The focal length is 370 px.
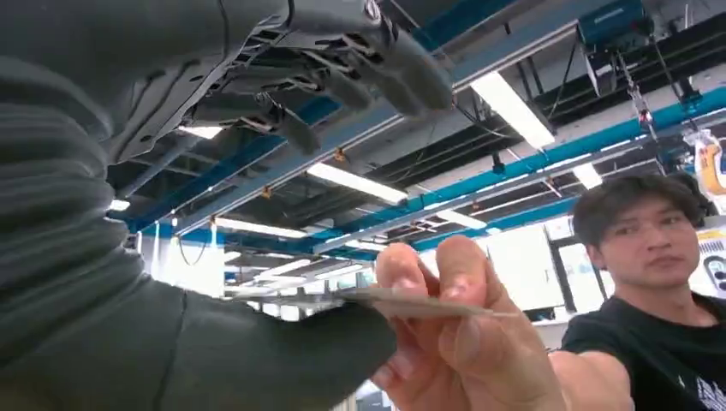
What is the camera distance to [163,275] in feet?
13.51

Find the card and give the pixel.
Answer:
[402, 302]
